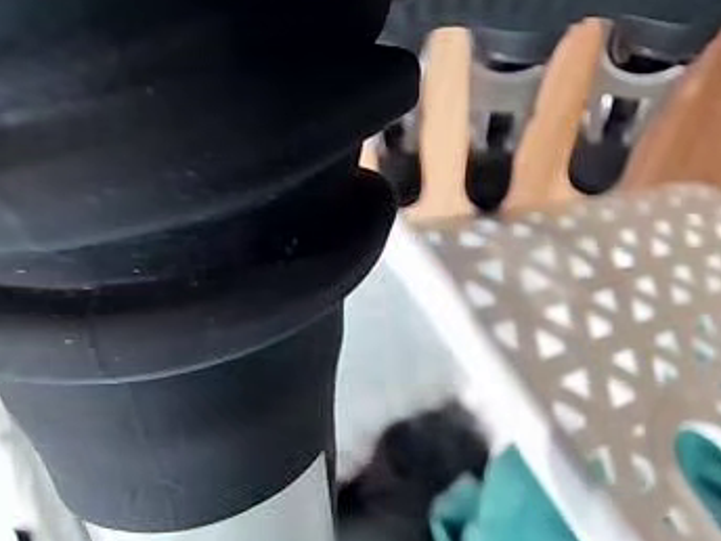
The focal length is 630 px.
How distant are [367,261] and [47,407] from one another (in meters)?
0.036

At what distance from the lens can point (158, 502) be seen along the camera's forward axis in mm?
78

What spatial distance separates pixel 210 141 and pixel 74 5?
0.47 inches

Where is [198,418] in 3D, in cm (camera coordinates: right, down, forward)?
(-1.7, 1.5, 6.9)

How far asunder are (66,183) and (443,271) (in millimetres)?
128

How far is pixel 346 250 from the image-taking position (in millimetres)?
65

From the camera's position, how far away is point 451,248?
0.176m

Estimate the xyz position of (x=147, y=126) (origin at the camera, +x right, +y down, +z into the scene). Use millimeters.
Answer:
(-15, -10, 47)

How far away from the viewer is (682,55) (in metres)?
0.100

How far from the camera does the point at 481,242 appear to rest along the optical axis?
0.179 meters

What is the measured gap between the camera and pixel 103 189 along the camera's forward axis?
4.8cm

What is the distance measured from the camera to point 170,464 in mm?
74

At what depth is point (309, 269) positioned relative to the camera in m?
0.062

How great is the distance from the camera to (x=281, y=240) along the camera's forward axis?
0.061 m

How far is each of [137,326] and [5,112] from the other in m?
0.020

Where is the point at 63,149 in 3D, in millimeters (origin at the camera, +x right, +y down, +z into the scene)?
(-21, -9, 47)
